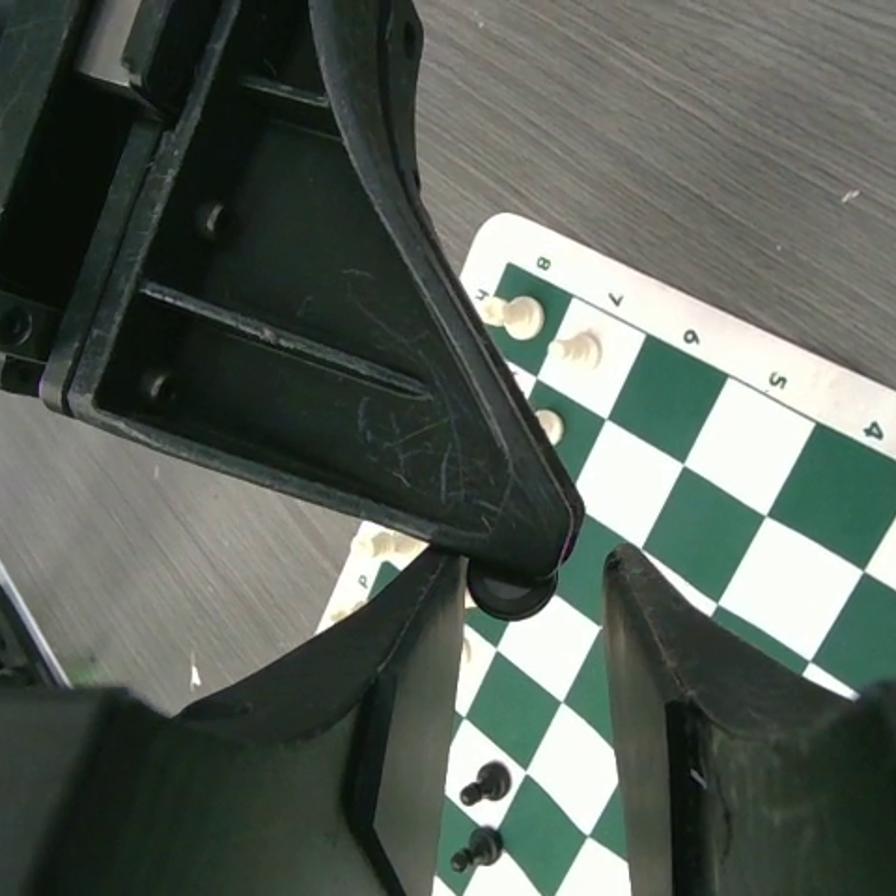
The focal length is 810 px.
Input: lateral offset of the black pawn seen at x=486, y=844 from the gripper fingers? Tell me briefly.
Output: 22 millimetres to the left or so.
Input: What is the depth gap between the gripper fingertips and the board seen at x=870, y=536, along the approach direction only? Tell me briefly.
Output: 69 millimetres in the pointing direction.
Input: The board, left or right of the fingertips, and how much? Tell me briefly.
Output: Estimate: 112 millimetres to the right.
